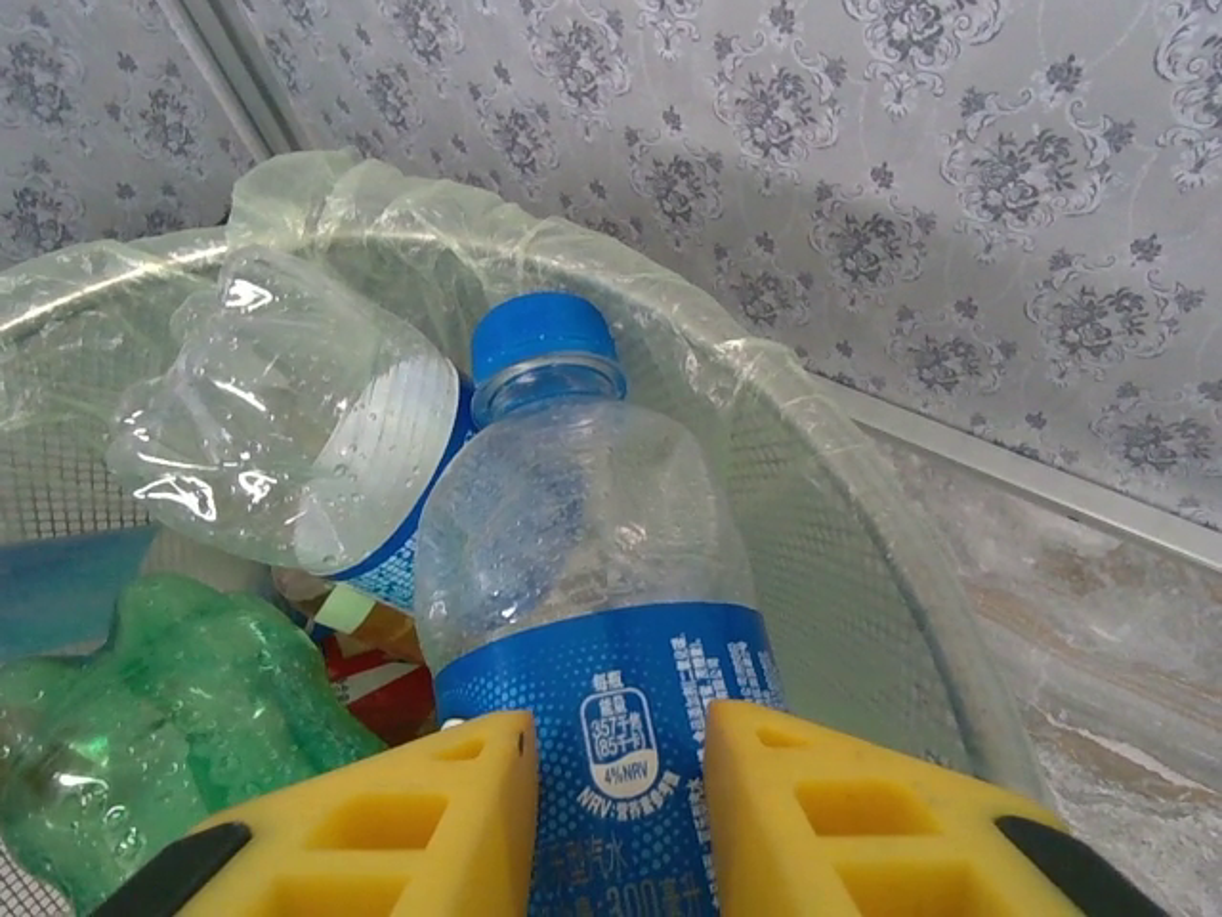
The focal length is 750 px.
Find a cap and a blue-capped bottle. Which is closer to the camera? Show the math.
Cap: at (531, 325), depth ≈ 14.4 cm
Blue-capped bottle: at (587, 597), depth ≈ 10.6 cm
Compare the depths: 10.6 < 14.4
Closer to the camera: blue-capped bottle
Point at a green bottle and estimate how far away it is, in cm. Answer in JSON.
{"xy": [205, 707], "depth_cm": 13.5}
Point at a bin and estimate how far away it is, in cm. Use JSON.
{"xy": [863, 602], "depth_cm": 12.9}
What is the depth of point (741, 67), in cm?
35.3
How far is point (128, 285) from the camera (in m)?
0.172
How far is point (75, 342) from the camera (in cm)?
17.6
